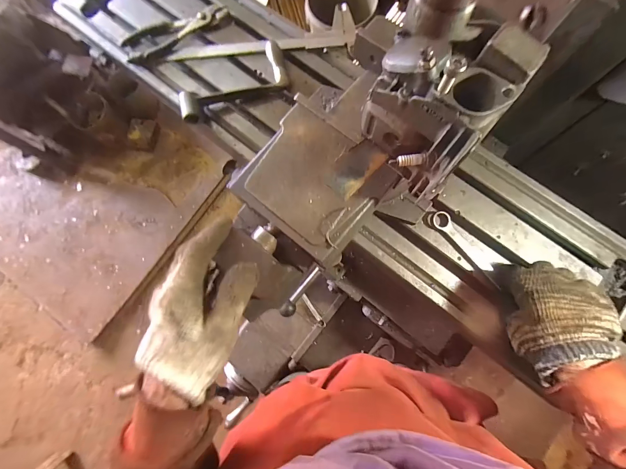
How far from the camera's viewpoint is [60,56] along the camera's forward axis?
1285 mm

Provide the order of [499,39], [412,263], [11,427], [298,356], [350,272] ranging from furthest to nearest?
[11,427] → [298,356] → [350,272] → [412,263] → [499,39]

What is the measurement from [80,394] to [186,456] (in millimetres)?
1365

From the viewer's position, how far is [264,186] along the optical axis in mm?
321

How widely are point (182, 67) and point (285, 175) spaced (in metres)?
0.363

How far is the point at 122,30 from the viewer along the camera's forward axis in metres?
0.534

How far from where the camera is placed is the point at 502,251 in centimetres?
43.7

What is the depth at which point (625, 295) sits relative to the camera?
43.3 centimetres

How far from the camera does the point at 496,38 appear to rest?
214mm

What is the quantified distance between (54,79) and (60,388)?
51.74 inches

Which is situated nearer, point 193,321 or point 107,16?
point 193,321

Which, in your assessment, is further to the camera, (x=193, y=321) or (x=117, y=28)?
(x=117, y=28)

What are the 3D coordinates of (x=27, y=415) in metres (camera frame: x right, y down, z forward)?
(-1.111, 0.702, 1.153)

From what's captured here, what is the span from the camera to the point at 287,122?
33.5 centimetres

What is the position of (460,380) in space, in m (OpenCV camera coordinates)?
(0.620, 0.612, 1.244)

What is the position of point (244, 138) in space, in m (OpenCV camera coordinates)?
(-0.113, -0.158, 0.491)

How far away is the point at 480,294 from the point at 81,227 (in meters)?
1.524

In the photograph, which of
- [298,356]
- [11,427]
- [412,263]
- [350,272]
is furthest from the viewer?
[11,427]

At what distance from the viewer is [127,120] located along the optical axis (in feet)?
4.297

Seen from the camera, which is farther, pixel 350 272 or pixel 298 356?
pixel 298 356

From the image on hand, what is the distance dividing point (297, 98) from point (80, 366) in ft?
4.890

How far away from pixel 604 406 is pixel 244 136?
55.3 cm

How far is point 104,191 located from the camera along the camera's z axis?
1344 millimetres
